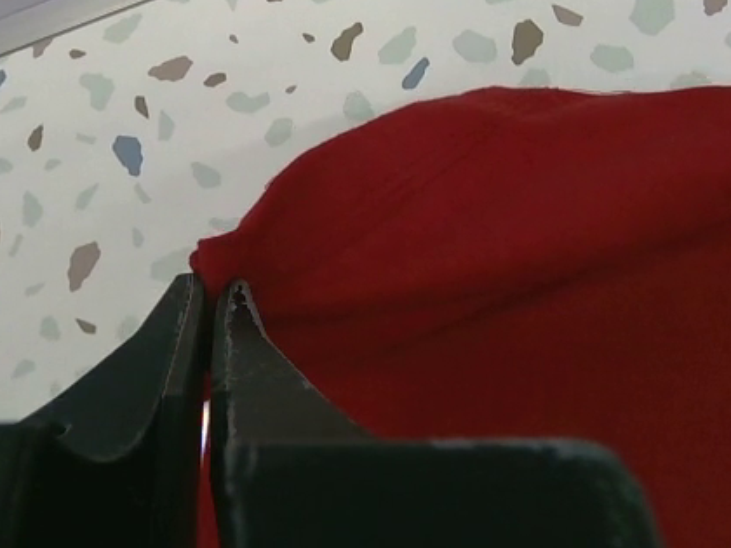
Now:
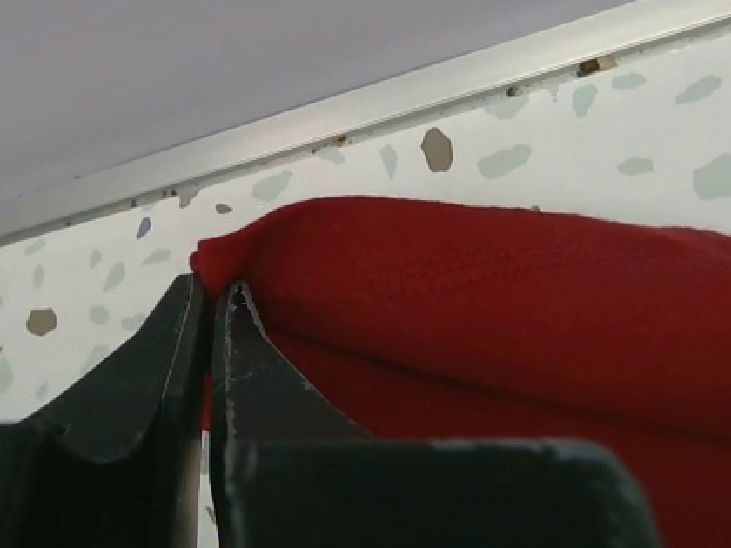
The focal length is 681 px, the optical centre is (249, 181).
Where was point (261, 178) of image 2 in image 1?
[113, 22]
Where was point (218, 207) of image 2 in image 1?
[72, 53]
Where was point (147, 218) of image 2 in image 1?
[0, 71]
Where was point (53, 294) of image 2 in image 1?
out of view
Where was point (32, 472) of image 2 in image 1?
on the gripper
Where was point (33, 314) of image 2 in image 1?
out of view
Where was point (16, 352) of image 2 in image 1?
out of view
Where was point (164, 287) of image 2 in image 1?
[22, 132]
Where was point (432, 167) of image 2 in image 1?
out of view
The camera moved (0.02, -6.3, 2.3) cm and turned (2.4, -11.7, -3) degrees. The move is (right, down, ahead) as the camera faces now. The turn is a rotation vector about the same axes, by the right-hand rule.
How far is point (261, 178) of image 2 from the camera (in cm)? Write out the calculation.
Match in image 1: (113, 22)
Lens distortion: small
With the camera's turn undone = (113, 22) rotated by (-2.4, 11.7, 3) degrees = (262, 51)
Disparity in y = 51 - 178 = -127 px
Pixels from centre = 51 - 181 = -130 px
Depth = (focal length × move down - pixels from centre × move ahead) / disparity = (681 × (-6.3) - (-130) × 2.3) / (-127) = (-4290.3 - (-299)) / (-127) = -3991.3 / (-127) = 31.4 cm
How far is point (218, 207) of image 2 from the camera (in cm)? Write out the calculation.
Match in image 1: (72, 53)
Lens distortion: small
With the camera's turn undone = (72, 53) rotated by (-2.4, 11.7, 3) degrees = (221, 81)
Disparity in y = 81 - 207 = -126 px
Pixels from centre = 81 - 181 = -100 px
Depth = (focal length × move down - pixels from centre × move ahead) / disparity = (681 × (-6.3) - (-100) × 2.3) / (-126) = (-4290.3 - (-230)) / (-126) = -4060.3 / (-126) = 32.2 cm
